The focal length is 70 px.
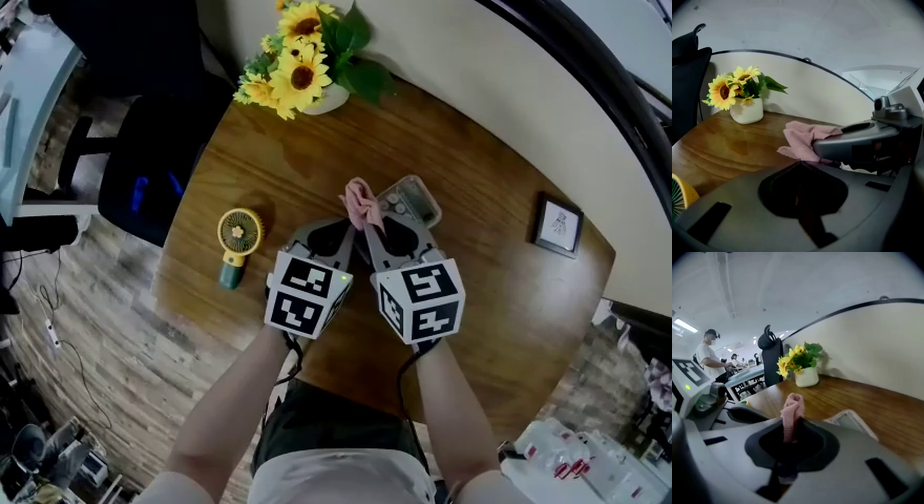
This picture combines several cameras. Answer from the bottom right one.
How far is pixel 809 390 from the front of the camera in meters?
0.279

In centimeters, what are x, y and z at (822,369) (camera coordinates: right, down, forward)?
(12.9, -4.5, 37.6)

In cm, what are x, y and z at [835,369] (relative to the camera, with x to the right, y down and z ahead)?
(16.7, -3.7, 31.7)

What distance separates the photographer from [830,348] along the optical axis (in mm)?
294

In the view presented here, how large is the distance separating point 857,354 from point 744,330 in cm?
420.5

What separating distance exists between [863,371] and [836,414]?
18.6cm

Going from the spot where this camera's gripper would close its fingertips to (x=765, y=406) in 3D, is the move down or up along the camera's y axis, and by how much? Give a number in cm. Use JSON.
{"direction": "down", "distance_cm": 4.7}

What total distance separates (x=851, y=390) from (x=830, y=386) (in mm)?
77

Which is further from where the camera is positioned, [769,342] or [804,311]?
[804,311]

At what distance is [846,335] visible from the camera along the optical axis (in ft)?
0.717

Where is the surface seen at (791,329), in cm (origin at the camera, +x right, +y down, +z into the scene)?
(-34.1, -260.6, 363.8)

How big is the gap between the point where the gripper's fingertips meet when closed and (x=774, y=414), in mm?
119

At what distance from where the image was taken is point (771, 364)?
634 mm

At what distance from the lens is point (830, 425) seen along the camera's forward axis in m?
0.068

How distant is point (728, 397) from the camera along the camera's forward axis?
83.8cm

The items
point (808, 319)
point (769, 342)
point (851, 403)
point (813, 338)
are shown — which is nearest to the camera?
point (851, 403)

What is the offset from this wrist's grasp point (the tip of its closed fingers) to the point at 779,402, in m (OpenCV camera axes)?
(-0.053, 0.031, 0.146)

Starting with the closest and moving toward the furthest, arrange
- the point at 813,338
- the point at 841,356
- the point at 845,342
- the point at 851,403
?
the point at 851,403, the point at 845,342, the point at 841,356, the point at 813,338

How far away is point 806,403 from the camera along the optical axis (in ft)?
0.717

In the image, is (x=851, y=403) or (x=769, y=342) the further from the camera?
(x=769, y=342)

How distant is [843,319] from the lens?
203 mm

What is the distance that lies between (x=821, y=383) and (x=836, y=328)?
0.746ft

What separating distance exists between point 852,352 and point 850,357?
22mm

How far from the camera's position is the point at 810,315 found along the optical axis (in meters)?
3.620

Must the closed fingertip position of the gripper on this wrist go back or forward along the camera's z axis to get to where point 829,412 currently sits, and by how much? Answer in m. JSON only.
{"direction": "forward", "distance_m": 0.060}

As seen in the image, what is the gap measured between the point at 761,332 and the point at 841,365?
4046 millimetres

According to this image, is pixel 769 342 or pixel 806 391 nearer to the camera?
pixel 806 391
